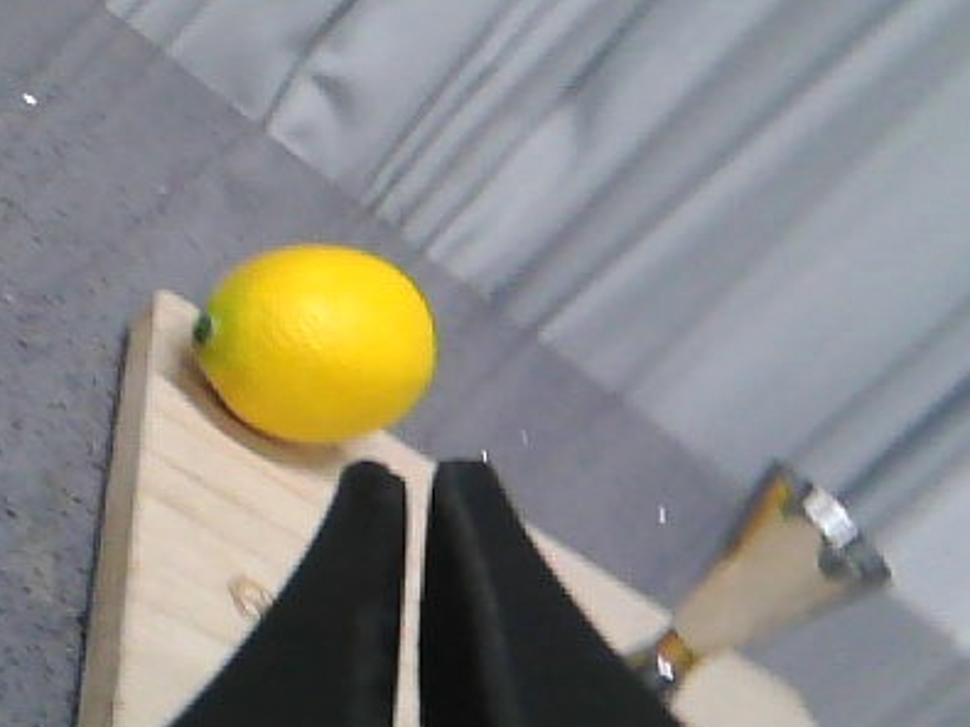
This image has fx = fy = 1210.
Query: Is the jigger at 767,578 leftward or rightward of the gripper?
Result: right
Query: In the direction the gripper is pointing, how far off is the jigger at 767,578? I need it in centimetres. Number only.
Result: 19.0
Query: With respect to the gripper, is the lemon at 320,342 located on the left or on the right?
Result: left
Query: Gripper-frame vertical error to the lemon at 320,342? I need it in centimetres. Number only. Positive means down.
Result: 10.0
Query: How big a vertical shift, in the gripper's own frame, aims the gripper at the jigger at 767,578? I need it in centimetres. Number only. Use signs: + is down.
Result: 15.1
